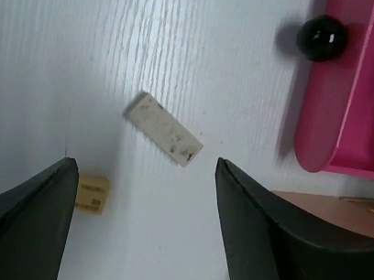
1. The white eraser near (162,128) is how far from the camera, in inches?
Around 9.2 inches
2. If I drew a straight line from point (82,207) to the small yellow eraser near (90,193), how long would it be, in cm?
Around 1.0 centimeters
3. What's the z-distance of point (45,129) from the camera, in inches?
Around 8.7 inches
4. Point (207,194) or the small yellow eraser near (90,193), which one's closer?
The small yellow eraser near (90,193)
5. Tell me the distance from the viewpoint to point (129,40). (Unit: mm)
Around 223 millimeters
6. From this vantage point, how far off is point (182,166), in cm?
Around 24.4 centimeters
